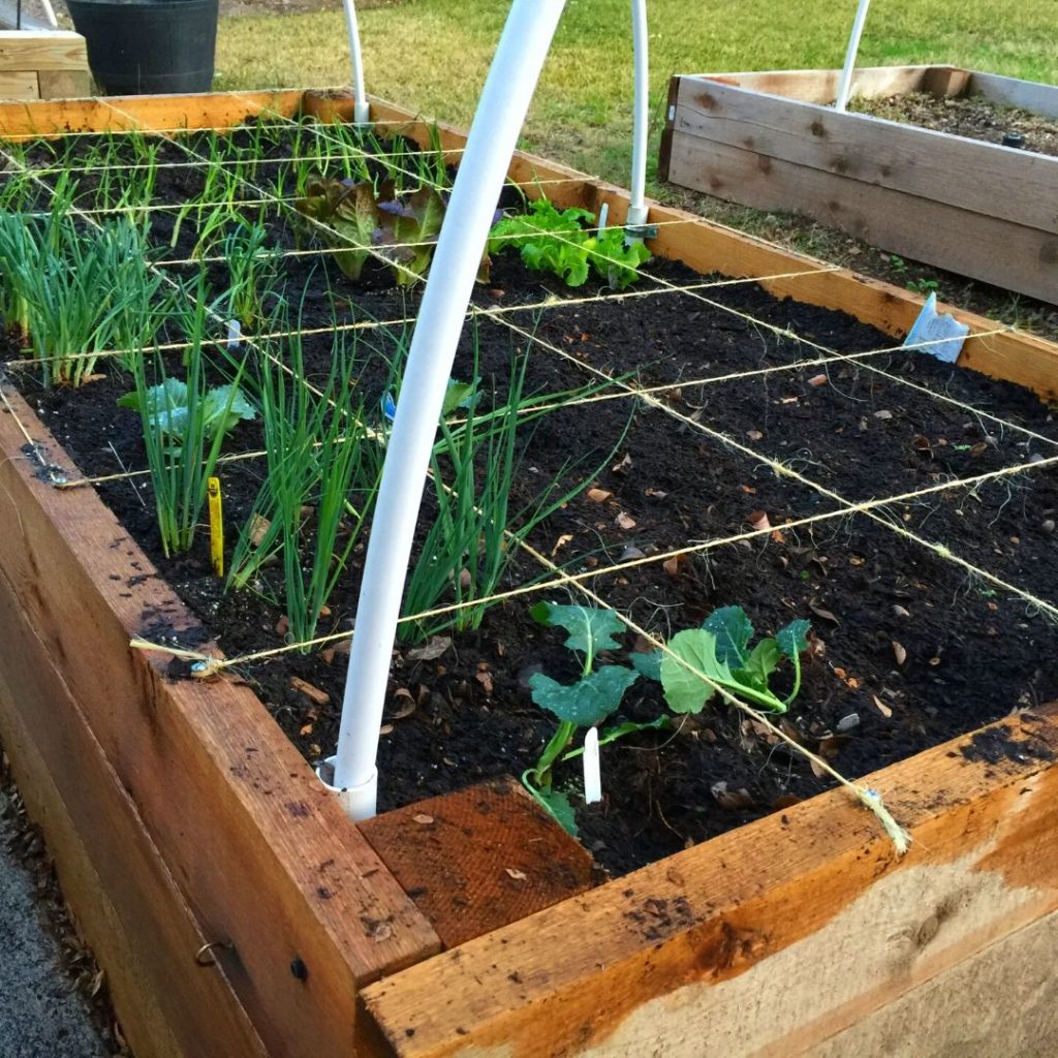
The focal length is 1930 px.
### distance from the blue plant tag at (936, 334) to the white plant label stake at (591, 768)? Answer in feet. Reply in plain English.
I'd say 3.6 feet.

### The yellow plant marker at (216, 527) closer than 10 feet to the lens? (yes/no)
Yes.

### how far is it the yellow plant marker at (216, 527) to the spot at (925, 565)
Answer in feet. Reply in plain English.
Around 2.4 feet.

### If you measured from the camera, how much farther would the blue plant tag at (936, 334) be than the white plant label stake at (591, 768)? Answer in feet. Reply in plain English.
I'd say 2.9 feet.

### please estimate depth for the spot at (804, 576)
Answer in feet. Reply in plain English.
Close to 6.6 feet.

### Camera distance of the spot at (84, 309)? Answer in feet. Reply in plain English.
Close to 7.5 feet.

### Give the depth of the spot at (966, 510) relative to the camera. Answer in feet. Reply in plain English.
Maybe 7.1 feet.

